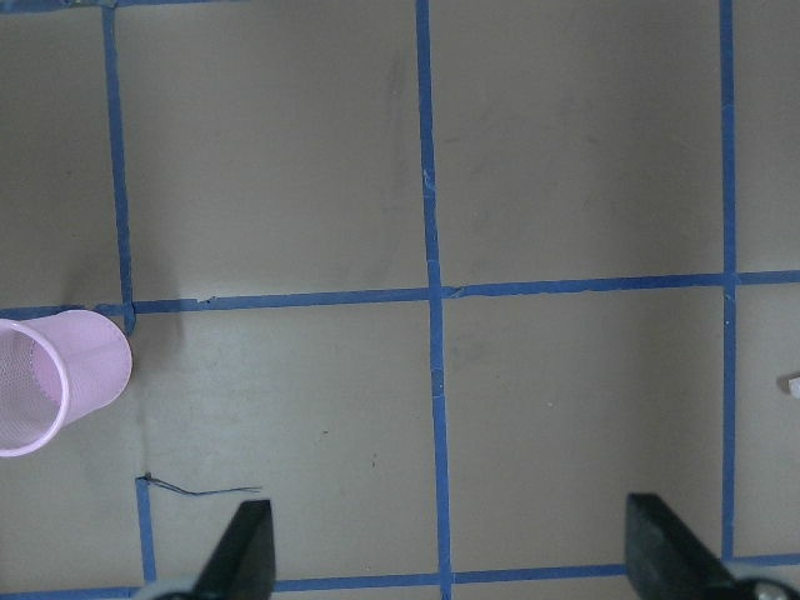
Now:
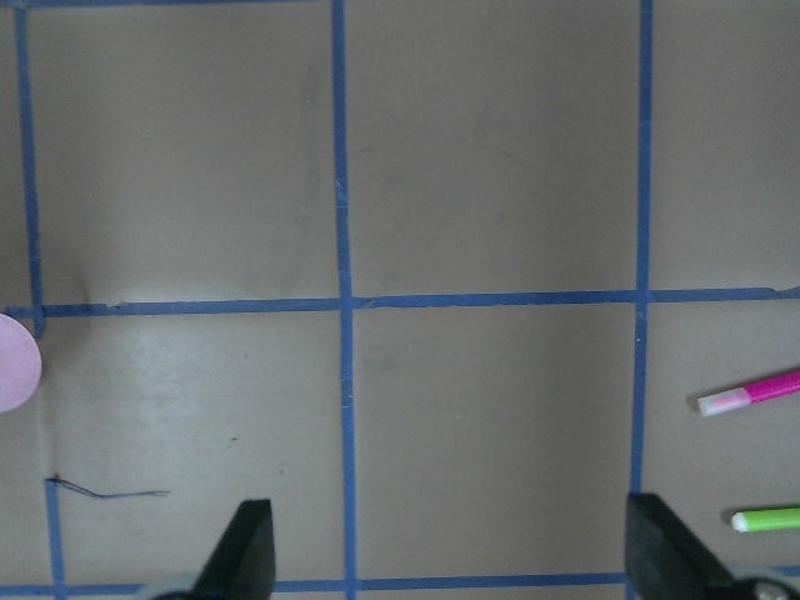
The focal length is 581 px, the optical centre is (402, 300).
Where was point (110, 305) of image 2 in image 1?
[200, 300]
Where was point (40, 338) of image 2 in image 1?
[131, 335]
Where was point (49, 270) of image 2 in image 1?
[139, 267]
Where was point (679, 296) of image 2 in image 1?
[767, 277]
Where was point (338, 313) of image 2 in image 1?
[427, 302]
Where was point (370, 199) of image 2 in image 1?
[458, 188]
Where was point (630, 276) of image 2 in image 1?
[718, 259]
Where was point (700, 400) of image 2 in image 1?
[791, 381]
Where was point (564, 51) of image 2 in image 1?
[647, 37]
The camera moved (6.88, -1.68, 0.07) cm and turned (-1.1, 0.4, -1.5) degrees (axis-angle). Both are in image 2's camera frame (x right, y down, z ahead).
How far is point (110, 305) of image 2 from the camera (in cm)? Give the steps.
In image 1: (200, 300)
Lens distortion: small
Without the rotation = (200, 300) rotated by (1.1, -0.4, 1.5) degrees = (196, 283)
Shift in x = 196 - 110 = 86 px
Pixels from centre = 196 - 402 = -206 px
Depth = (focal length * move right - pixels from centre * move ahead) / shift = (581 * 6.88 - (-206) * 0.07) / 86 = (3997.28 - (-14.42)) / 86 = 4011.7 / 86 = 46.6 cm
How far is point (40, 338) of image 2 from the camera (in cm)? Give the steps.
In image 1: (131, 335)
Lens distortion: small
Without the rotation = (131, 335) rotated by (1.1, -0.4, 1.5) degrees = (126, 317)
Shift in x = 126 - 40 = 86 px
Pixels from centre = 126 - 402 = -276 px
Depth = (focal length * move right - pixels from centre * move ahead) / shift = (581 * 6.88 - (-276) * 0.07) / 86 = (3997.28 - (-19.32)) / 86 = 4016.6 / 86 = 46.7 cm
